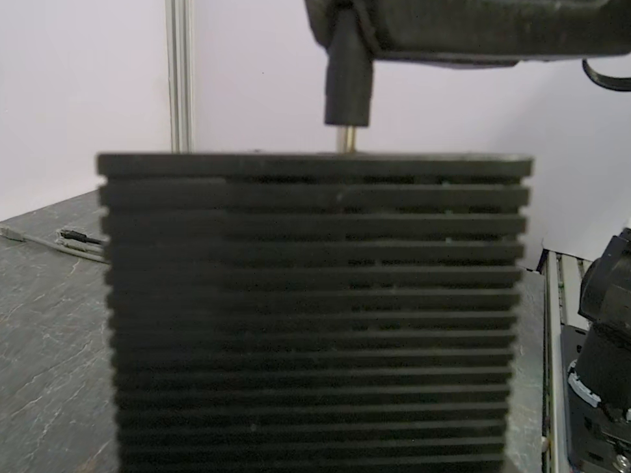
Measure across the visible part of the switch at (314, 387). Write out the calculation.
Real size ≈ 6.3 cm
Endpoints: (114, 387), (510, 387)
Size in the image = 510 − 114 = 396 px
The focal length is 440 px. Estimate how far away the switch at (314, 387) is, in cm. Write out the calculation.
Distance = focal length × real size / size in the image = 440 × 6.3 / 396 = 7.0 cm
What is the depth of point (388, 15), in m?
0.07
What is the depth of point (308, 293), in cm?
6.7
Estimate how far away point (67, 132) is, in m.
0.72
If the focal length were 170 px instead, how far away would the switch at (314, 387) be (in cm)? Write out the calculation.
Distance = focal length × real size / size in the image = 170 × 6.3 / 396 = 2.7 cm
